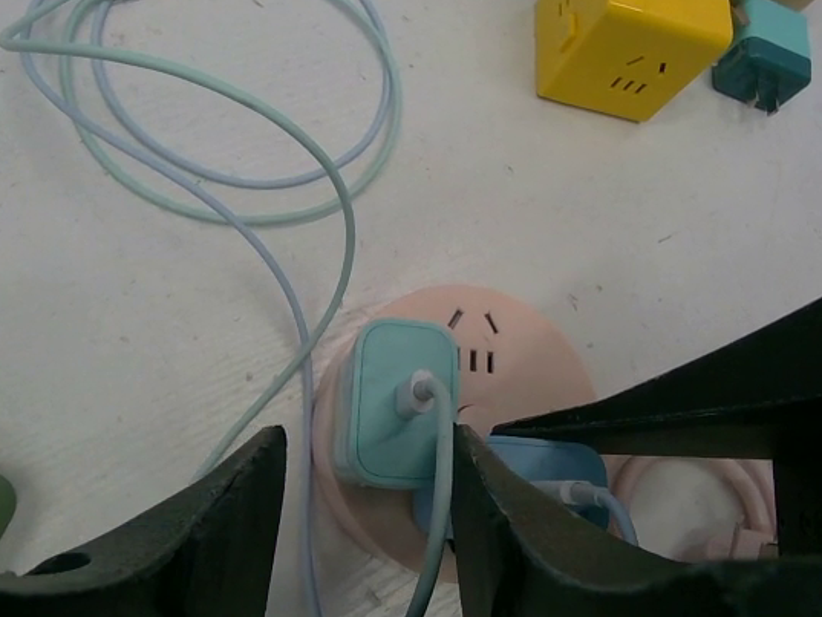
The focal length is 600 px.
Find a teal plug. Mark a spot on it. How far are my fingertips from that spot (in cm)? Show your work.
Where the fingertips would meet: pixel (367, 435), depth ~ 14.8 cm
Teal plug: pixel (766, 68), depth ~ 29.6 cm
Forward = object depth - fingertip depth = 29.6 - 14.8 = 14.8 cm
Right of the fingertips ~ 19.2 cm
Down from the fingertips ~ -15.9 cm
Distance = sqrt(forward**2 + right**2 + down**2) = sqrt(14.8**2 + 19.2**2 + (-15.9)**2) = 29.0 cm
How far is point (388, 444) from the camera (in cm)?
14.6
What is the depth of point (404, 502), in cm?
17.8
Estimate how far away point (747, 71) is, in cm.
29.9
